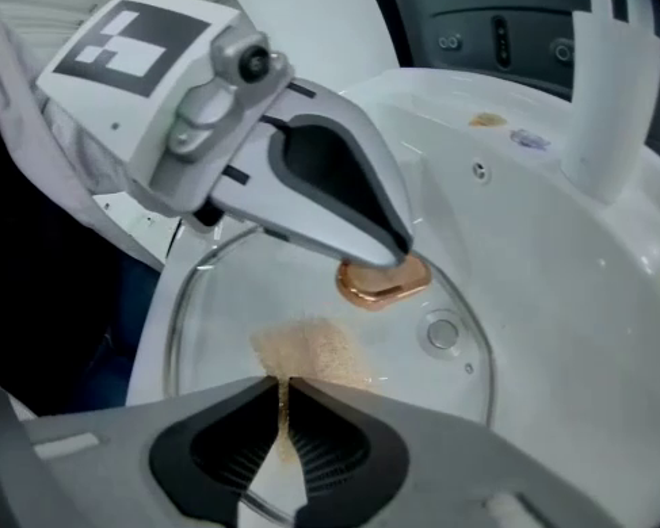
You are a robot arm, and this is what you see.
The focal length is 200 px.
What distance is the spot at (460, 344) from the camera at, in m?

That's 0.219 m.

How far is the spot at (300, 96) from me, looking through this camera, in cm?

Around 11.3 cm.

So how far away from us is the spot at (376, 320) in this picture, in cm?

Looks like 26.1 cm.

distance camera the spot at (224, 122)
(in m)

0.092 m, roughly.

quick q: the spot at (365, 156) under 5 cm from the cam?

no

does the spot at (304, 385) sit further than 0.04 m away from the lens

yes

